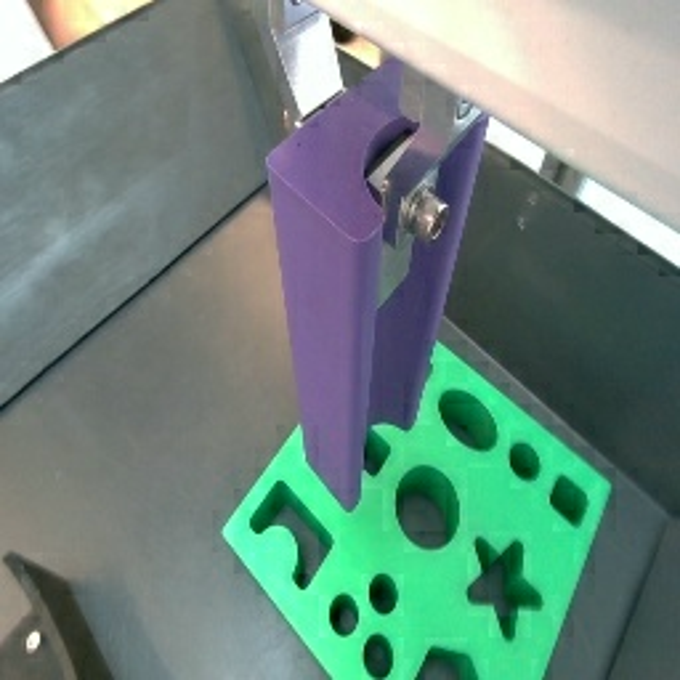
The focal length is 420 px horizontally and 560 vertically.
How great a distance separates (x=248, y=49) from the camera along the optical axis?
0.537 m

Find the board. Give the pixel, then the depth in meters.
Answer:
(572, 532), 0.328 meters

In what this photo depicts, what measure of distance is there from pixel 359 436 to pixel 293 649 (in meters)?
0.234

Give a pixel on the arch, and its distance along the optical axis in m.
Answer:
[333, 293], 0.125 m

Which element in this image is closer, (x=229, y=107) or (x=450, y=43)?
(x=450, y=43)

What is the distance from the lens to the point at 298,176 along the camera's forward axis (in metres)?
0.114

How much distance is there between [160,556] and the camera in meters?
0.371

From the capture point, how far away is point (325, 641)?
298 mm

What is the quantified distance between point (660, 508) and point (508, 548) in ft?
0.559

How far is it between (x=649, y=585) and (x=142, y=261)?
565 mm

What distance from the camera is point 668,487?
14.70 inches

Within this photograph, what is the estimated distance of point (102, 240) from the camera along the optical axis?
1.542ft

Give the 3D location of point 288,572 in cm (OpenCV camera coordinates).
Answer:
(-3.4, 13.4, 31.8)

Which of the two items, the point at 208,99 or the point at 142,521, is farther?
the point at 208,99

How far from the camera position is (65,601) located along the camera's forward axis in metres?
0.333

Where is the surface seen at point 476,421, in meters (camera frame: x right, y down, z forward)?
(0.138, 0.058, 0.395)

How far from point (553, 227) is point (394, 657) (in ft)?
0.965

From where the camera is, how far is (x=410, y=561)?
0.320m

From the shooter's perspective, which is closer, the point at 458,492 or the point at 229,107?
the point at 458,492
